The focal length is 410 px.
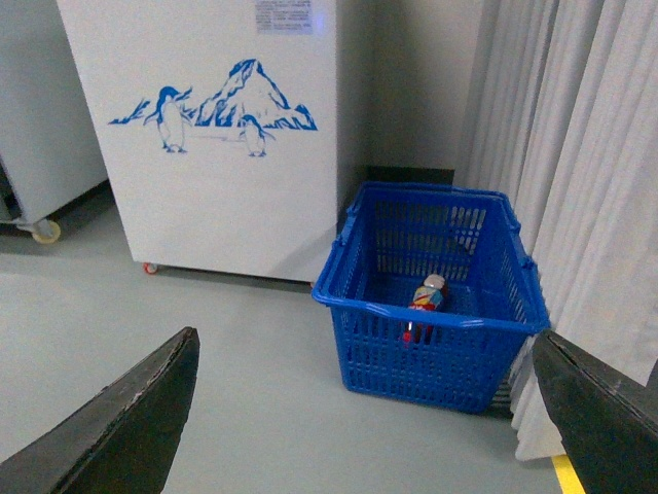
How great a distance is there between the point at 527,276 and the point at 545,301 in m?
0.058

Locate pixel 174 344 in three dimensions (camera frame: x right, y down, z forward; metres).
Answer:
(-0.034, 0.020, 0.089)

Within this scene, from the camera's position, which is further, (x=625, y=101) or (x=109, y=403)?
(x=625, y=101)

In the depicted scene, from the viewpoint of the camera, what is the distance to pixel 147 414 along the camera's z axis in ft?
0.251

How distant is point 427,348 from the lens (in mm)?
645

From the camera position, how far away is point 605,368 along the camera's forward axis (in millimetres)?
83

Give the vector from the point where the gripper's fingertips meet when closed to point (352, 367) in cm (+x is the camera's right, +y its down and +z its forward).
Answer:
(3.2, 17.9, 61.1)

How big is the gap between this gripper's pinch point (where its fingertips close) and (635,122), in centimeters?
42.5

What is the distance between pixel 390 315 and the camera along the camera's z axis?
58.3 cm

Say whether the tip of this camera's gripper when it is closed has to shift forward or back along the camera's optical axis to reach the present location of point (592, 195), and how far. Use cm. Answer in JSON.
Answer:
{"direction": "forward", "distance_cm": 36.4}

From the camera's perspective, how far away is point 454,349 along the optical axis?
630 mm

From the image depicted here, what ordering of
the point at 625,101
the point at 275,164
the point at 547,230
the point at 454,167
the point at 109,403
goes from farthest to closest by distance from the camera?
the point at 454,167 → the point at 275,164 → the point at 547,230 → the point at 625,101 → the point at 109,403

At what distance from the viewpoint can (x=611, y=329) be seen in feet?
1.582

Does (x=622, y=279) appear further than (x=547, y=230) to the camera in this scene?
No

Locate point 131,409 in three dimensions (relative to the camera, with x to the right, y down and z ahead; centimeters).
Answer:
(-3.5, 2.8, 7.2)

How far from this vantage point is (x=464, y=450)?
2.203 ft

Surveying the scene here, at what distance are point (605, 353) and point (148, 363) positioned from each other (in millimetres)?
574

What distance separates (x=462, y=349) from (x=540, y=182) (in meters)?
0.289

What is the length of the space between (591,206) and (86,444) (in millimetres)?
530

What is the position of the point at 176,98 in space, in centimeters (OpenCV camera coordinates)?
(-28.4, -28.5, 75.5)

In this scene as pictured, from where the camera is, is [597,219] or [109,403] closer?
[109,403]

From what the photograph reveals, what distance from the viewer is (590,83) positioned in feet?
1.590

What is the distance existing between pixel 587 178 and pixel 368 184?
0.495m

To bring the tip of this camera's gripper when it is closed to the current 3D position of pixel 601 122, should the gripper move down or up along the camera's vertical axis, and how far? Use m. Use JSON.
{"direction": "up", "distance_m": 0.167}

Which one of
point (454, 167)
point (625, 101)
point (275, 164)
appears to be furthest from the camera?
point (454, 167)

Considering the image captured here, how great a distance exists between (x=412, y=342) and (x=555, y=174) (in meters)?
0.323

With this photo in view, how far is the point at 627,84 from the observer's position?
412 mm
